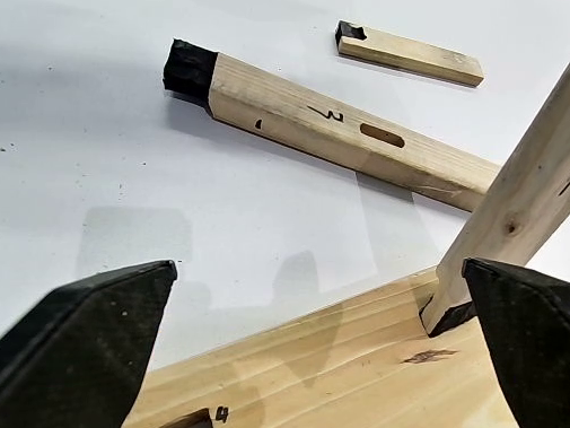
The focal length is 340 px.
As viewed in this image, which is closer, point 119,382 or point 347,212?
point 119,382

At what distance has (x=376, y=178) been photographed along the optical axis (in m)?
0.236

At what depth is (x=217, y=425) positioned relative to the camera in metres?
0.134

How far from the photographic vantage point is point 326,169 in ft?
0.754

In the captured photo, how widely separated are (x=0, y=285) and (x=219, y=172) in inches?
4.53

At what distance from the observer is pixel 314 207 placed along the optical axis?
0.701 feet

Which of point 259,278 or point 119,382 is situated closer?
point 119,382

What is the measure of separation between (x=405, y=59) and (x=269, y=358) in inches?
10.49

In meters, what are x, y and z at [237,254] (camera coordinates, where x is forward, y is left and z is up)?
(0.186, 0.026, -0.022)

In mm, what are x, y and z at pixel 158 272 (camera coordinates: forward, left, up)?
(92, 33, -16)

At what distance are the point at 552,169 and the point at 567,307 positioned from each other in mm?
76

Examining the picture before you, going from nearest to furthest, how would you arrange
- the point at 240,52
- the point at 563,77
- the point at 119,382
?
the point at 119,382, the point at 563,77, the point at 240,52

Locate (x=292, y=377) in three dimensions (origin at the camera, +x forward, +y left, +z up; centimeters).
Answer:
(14.7, -0.3, -7.4)

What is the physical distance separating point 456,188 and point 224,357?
0.601 ft

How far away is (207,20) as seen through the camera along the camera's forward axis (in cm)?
27.0

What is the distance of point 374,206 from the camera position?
226 mm

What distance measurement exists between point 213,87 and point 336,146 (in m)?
0.080

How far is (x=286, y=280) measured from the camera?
0.185 m

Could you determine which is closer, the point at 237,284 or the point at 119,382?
the point at 119,382

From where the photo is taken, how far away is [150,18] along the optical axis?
0.256 m

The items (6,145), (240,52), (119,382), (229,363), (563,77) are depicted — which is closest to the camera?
(119,382)

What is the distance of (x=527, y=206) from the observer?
0.385ft

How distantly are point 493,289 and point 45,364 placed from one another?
0.094 metres
